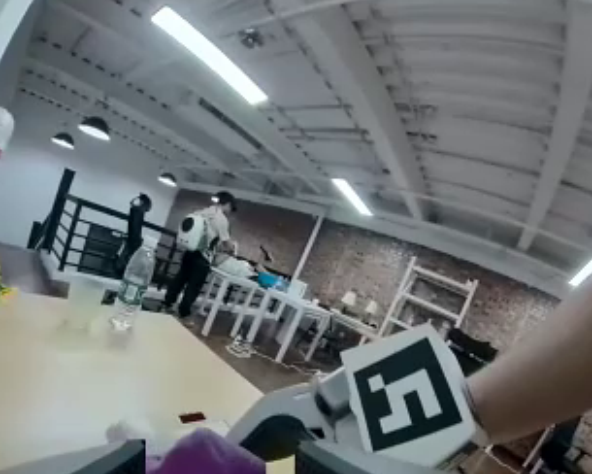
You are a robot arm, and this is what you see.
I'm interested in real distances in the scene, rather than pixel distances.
Find the distance between the spot at pixel [6, 329] and the spot at pixel [356, 169]. -> 15.8 ft.
Give the depth of the spot at pixel [482, 267] relative to the camera. -> 14.6 ft.
Relative to the camera, is the spot at pixel [350, 288] farther off than the spot at pixel [280, 381]? (Y/N) -> Y.
For the spot at pixel [427, 125] and the spot at pixel [90, 307], how much farther from the camera is the first? -> 8.5 ft.
Okay, the spot at pixel [6, 329] versus the spot at pixel [356, 169]: which one's closer to the camera? -> The spot at pixel [6, 329].
